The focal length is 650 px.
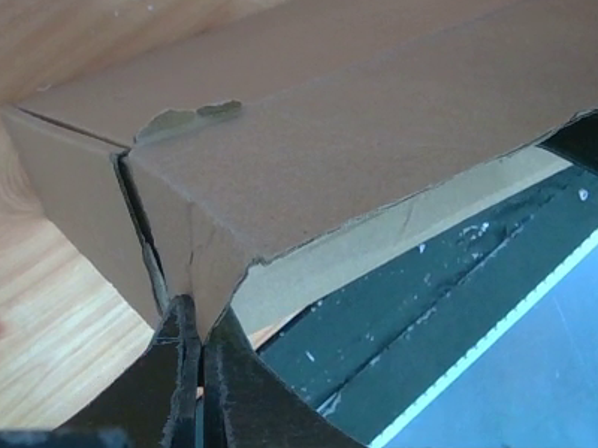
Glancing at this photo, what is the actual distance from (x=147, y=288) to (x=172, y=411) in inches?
3.18

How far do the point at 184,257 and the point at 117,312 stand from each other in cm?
23.3

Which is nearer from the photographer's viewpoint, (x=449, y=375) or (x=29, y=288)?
(x=29, y=288)

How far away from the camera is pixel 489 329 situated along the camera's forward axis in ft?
1.634

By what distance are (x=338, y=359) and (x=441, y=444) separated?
0.429 ft

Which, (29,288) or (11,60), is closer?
(11,60)

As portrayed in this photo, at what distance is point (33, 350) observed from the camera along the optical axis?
1.064ft

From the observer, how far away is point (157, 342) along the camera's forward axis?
0.360 feet

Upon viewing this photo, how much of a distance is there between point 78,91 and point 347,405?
27.7 centimetres

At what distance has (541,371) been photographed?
0.544 meters

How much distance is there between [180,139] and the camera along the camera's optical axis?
146 mm

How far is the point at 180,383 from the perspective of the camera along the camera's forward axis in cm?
9.2

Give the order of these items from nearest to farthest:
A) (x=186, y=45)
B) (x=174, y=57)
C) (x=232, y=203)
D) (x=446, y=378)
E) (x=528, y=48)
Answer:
(x=232, y=203), (x=528, y=48), (x=174, y=57), (x=186, y=45), (x=446, y=378)

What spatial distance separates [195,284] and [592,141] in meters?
0.094

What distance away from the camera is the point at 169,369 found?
0.096m

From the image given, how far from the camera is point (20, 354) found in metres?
0.321

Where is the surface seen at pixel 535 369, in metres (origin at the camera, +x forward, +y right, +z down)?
(0.539, 0.184, 0.116)

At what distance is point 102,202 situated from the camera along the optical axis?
172 mm

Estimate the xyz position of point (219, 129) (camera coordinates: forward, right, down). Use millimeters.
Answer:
(149, -19, -22)

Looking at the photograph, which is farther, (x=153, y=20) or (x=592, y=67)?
(x=153, y=20)

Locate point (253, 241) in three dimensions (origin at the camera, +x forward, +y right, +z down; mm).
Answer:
(107, -8, 3)

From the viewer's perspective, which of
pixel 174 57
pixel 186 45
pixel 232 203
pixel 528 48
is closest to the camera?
pixel 232 203
